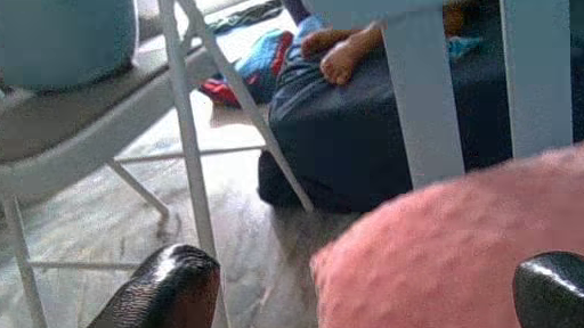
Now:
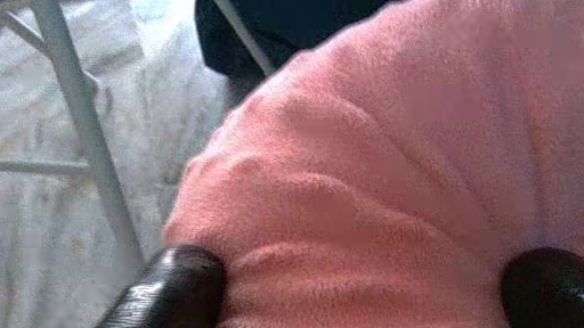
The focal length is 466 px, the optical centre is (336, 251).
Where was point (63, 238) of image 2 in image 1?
hidden
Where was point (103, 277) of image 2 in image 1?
out of view
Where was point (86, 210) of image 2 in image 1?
hidden
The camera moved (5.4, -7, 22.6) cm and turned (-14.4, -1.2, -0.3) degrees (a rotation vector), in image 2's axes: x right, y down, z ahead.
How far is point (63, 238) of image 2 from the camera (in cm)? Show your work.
Same point in image 1: hidden, so can't triangulate
Estimated depth ~ 65.6 cm
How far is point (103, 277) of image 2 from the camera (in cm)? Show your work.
Same point in image 1: out of view, so can't triangulate
Estimated depth ~ 59.0 cm
